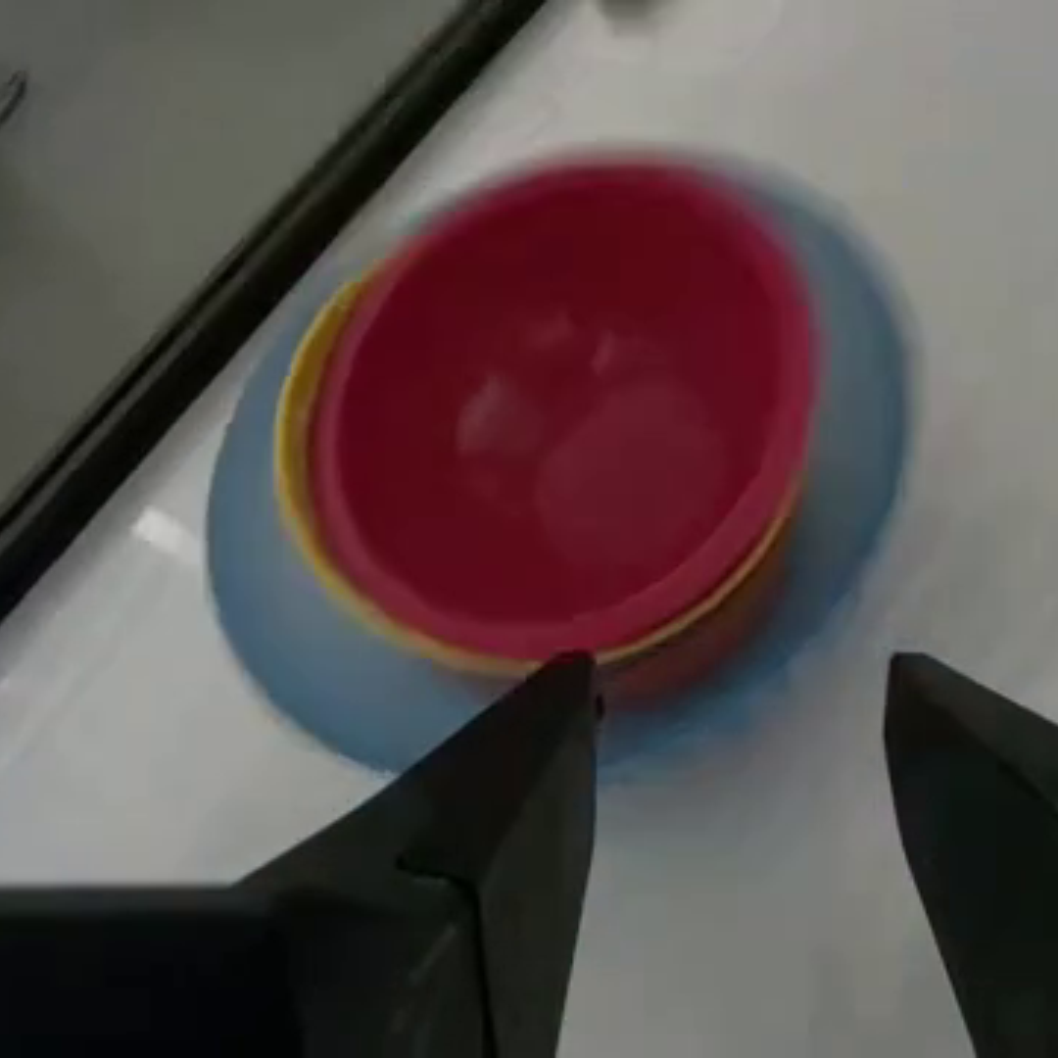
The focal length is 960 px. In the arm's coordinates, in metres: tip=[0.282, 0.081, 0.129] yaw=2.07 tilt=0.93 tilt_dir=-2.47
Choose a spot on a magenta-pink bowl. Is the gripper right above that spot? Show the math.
Magenta-pink bowl: pixel (565, 412)
Spot straight below the gripper: (849, 921)
Error right in the picture ≈ -0.053 m
Error up in the picture ≈ 0.109 m
Picture right, in the arm's axes = (cos(yaw), sin(yaw)) = (cos(2.07), sin(2.07)) = (-0.479, 0.878)
Picture up, in the arm's axes = (-sin(yaw), cos(yaw)) = (-0.878, -0.479)
Move = error right × picture right + error up × picture up = -0.053 × (-0.479, 0.878) + 0.109 × (-0.878, -0.479) = (-0.070, -0.099) m
Target = tip + move = (0.282, 0.081) + (-0.070, -0.099) = (0.212, -0.018) m
Length of the move = √((-0.070)² + (-0.099)²) = 0.121 m
Lined up (within 0.02 m)? 0.121 ≥ 0.02, so no
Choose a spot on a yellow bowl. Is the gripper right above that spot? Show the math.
Yellow bowl: pixel (324, 371)
Spot straight below the gripper: (849, 921)
Error right in the picture ≈ -0.104 m
Error up in the picture ≈ 0.110 m
Picture right, in the arm's axes = (cos(yaw), sin(yaw)) = (cos(2.07), sin(2.07)) = (-0.479, 0.878)
Picture up, in the arm's axes = (-sin(yaw), cos(yaw)) = (-0.878, -0.479)
Move = error right × picture right + error up × picture up = -0.104 × (-0.479, 0.878) + 0.110 × (-0.878, -0.479) = (-0.047, -0.144) m
Target = tip + move = (0.282, 0.081) + (-0.047, -0.144) = (0.235, -0.063) m
Length of the move = √((-0.047)² + (-0.144)²) = 0.151 m
Lined up (within 0.02 m)? 0.151 ≥ 0.02, so no
